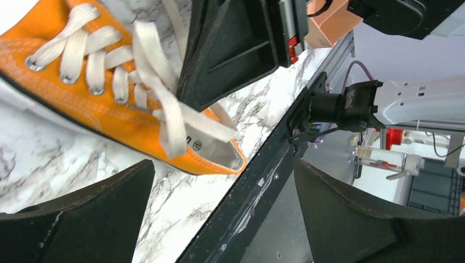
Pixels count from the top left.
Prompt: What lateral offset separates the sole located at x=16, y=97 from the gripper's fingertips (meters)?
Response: From here, 0.126 meters to the left.

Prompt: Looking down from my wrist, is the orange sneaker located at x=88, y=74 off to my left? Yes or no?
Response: yes

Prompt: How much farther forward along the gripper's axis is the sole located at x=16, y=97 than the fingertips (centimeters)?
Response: 2.9 centimeters in the pointing direction.

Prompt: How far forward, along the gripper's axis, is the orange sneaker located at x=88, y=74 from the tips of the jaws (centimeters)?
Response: I'd say 4.6 centimeters.

